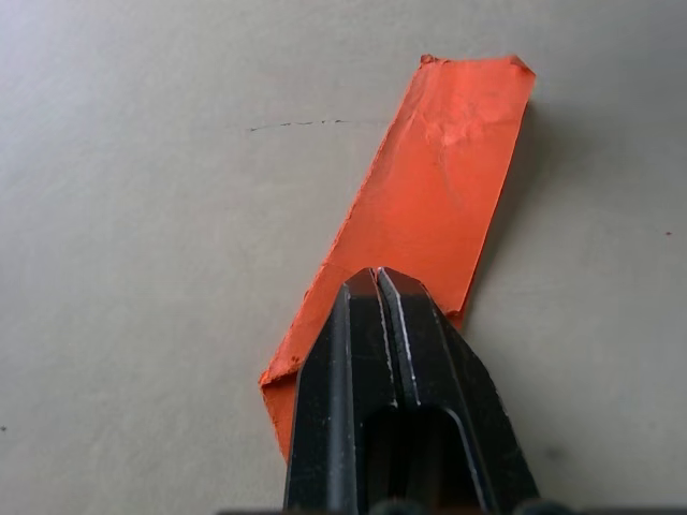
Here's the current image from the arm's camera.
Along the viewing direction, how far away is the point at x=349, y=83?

14.5 cm

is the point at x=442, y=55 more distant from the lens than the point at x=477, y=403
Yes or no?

yes

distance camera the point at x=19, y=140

14.5 cm

